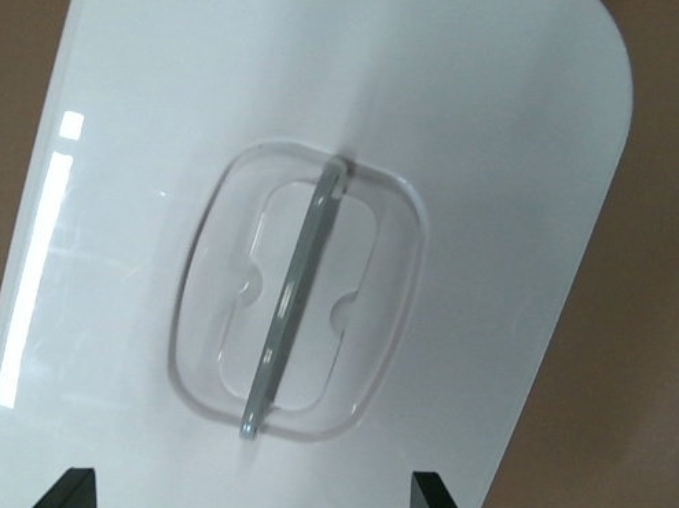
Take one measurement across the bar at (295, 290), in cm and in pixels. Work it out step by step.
Actual size ≈ 12.9 cm
Edges: (246, 439), (340, 159)
Apparent size = √((340 − 246)² + (439 − 159)²) = 295 px
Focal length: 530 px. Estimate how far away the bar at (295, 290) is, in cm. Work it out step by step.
Distance from the camera = focal length × actual size ÷ apparent size = 530 × 12.9 ÷ 295 = 23.2 cm
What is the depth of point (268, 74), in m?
0.211
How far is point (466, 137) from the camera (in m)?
0.221
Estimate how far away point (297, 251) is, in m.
0.222
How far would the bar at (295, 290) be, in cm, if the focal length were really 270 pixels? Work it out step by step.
Distance from the camera = focal length × actual size ÷ apparent size = 270 × 12.9 ÷ 295 = 11.8 cm
